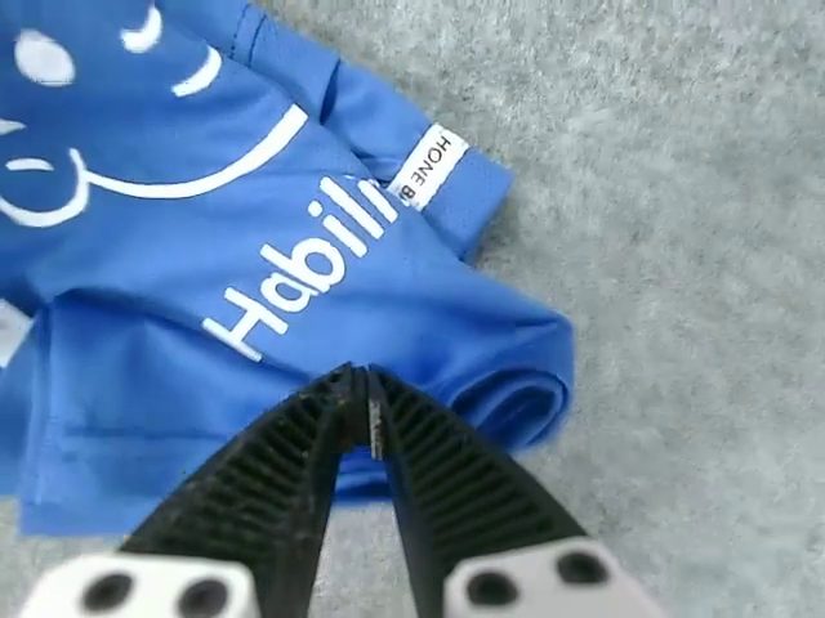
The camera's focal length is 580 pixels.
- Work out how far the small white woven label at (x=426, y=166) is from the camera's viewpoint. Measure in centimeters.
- ~15.0 cm
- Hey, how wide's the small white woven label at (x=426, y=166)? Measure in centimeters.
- ~1.1 cm
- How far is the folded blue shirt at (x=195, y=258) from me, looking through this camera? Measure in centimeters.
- ~14.6 cm
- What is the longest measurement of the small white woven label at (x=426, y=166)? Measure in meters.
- ~0.021 m
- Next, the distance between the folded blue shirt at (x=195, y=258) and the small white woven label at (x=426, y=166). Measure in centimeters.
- ~6.2 cm
